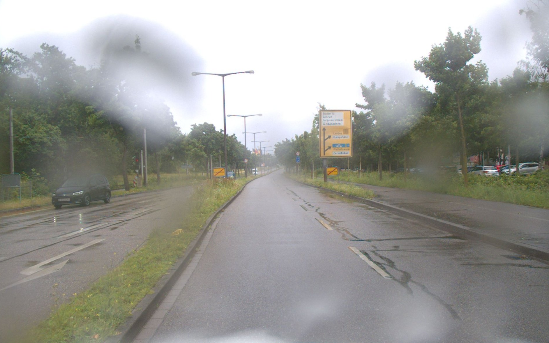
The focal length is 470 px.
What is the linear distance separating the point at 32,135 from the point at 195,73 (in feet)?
84.5

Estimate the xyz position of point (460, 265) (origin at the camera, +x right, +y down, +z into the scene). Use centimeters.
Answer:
(300, 144, 757)

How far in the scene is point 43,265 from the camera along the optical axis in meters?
8.04

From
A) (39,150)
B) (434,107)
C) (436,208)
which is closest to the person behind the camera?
(436,208)

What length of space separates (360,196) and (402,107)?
43.3 ft

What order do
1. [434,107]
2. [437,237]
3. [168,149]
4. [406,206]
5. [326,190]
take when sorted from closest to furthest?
1. [437,237]
2. [406,206]
3. [434,107]
4. [326,190]
5. [168,149]

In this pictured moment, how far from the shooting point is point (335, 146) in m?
43.6

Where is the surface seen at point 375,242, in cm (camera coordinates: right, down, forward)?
(214, 143, 997)

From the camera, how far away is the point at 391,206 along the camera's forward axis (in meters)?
18.5

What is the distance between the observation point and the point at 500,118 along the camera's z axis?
34.6 metres

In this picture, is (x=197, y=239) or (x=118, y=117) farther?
(x=118, y=117)

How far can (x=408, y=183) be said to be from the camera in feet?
104

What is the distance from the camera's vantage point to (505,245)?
9621mm

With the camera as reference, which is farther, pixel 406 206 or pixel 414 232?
pixel 406 206

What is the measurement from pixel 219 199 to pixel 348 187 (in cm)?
1133

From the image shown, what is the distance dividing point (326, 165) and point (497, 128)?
13.0 metres

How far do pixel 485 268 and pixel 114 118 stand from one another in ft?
127

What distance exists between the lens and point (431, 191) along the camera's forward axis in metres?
24.7

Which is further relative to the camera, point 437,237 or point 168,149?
point 168,149

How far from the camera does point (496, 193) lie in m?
19.1

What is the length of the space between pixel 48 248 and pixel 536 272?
9.25 m

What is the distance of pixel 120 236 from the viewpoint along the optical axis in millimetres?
11177

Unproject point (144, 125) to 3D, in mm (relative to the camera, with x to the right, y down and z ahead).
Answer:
(-12764, -4349, 46102)
